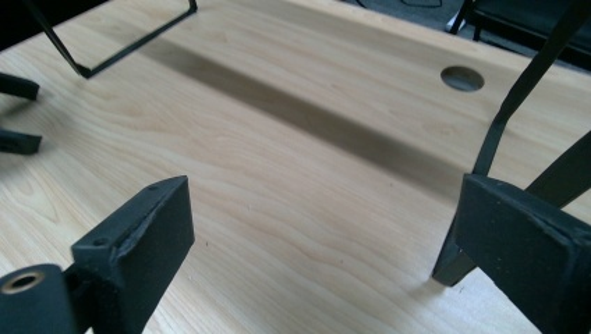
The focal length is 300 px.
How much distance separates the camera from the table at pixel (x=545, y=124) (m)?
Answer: It's roughly 0.31 metres from the lens.
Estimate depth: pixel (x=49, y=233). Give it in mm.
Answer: About 258 millimetres from the camera.
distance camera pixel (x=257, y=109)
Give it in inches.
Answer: About 13 inches from the camera.
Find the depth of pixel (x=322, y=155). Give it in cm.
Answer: It's roughly 30 centimetres from the lens.
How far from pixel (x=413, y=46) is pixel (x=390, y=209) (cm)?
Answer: The distance is about 25 centimetres.
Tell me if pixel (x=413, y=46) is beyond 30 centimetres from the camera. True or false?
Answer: true
